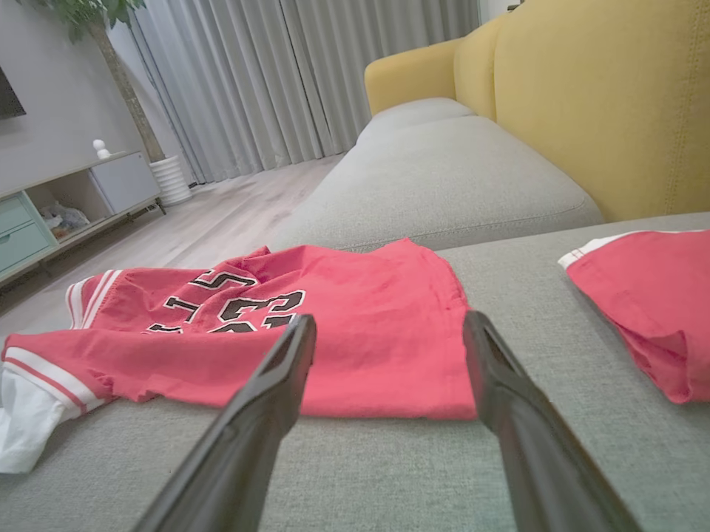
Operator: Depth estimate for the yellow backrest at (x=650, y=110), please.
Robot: 44.9cm
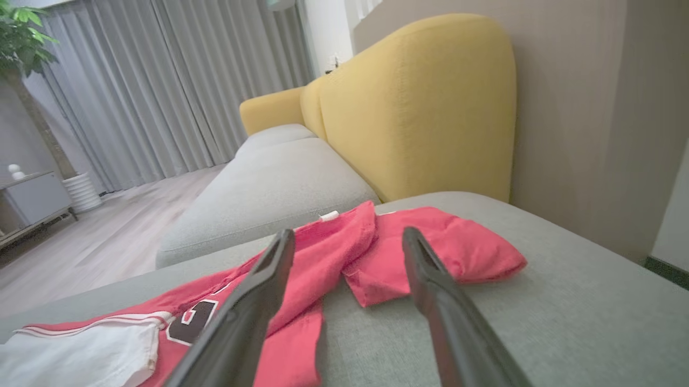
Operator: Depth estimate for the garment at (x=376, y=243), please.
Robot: 28.3cm
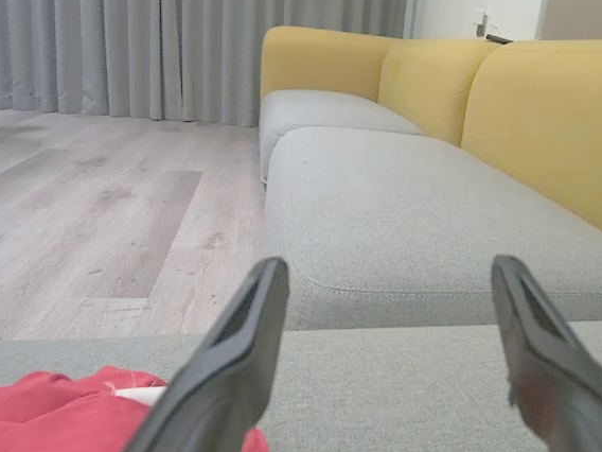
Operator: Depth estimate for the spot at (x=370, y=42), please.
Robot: 265.8cm
